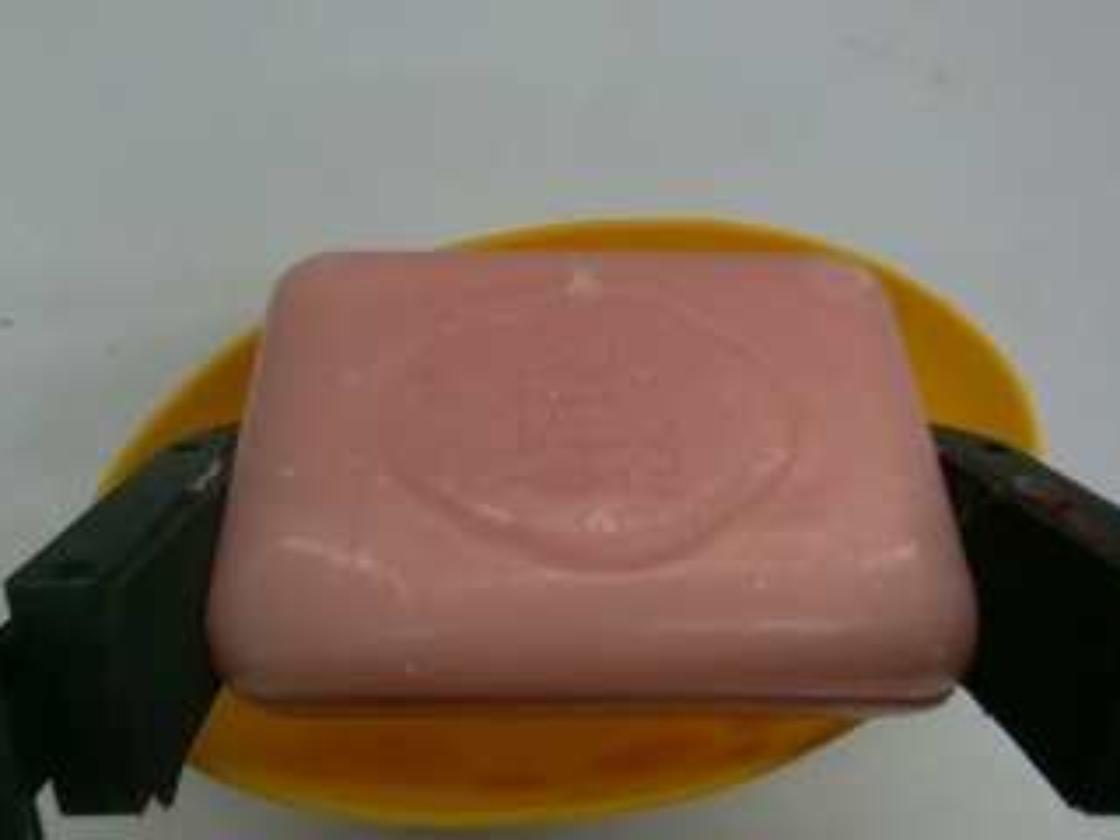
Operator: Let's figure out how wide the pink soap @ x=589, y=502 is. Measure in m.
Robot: 0.048 m
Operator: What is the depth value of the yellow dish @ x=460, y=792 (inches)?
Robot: 3.5 in
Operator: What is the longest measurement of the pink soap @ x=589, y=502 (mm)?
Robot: 73 mm
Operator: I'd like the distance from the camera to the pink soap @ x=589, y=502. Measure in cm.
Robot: 7.3 cm
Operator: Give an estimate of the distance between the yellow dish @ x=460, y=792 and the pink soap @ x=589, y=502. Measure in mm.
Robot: 42 mm
